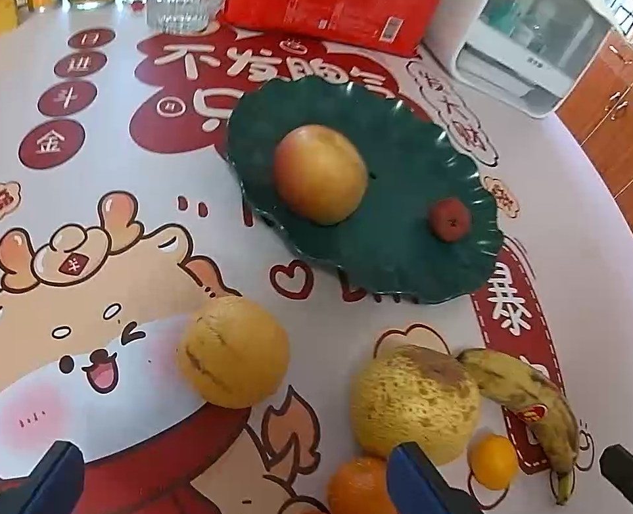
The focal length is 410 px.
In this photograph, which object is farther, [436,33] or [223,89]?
[436,33]

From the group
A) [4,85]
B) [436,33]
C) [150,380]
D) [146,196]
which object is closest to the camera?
[150,380]

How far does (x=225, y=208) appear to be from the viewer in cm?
27.2

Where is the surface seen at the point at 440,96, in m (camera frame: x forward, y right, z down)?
(0.506, 0.176, -0.221)

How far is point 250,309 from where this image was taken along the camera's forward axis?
183mm

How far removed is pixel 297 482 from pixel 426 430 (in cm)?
7.4

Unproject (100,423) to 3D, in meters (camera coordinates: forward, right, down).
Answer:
(0.169, -0.107, 0.082)

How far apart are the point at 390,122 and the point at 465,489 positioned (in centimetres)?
31.5

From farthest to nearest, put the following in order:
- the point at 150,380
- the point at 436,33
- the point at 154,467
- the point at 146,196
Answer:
the point at 436,33 > the point at 146,196 > the point at 150,380 > the point at 154,467

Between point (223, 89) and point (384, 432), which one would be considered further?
point (223, 89)

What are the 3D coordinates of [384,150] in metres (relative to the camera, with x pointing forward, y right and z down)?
(0.359, 0.064, -0.098)

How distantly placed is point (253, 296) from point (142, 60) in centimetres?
29.0

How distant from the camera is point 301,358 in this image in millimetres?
228

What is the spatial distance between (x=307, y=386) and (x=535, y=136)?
58.8cm

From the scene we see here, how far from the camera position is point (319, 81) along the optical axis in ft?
1.196

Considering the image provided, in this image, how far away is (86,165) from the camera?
10.16 inches

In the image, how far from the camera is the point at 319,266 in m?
0.270

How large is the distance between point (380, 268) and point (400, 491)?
0.594 ft

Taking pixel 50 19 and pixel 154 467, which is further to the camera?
pixel 50 19

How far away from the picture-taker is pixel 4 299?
18.4 cm

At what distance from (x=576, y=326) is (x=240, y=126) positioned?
364 millimetres

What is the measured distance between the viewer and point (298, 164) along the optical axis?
0.795 feet

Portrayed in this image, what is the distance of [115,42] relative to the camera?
0.369 metres
